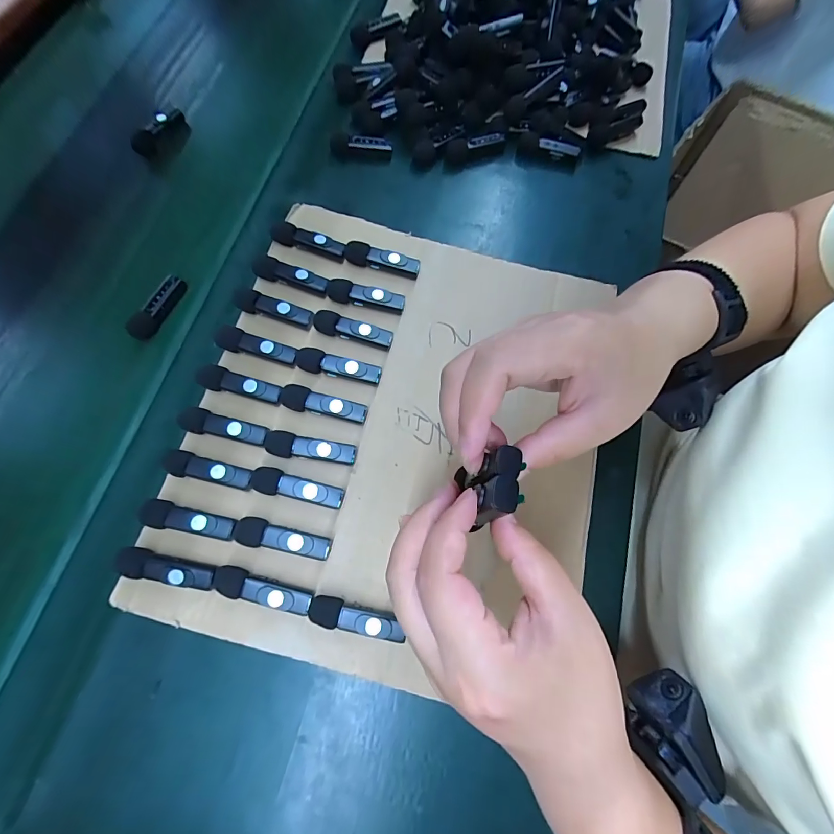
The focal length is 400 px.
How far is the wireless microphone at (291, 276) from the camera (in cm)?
33.8
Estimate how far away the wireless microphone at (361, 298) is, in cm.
33.3
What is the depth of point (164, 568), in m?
0.257
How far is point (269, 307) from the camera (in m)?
0.317
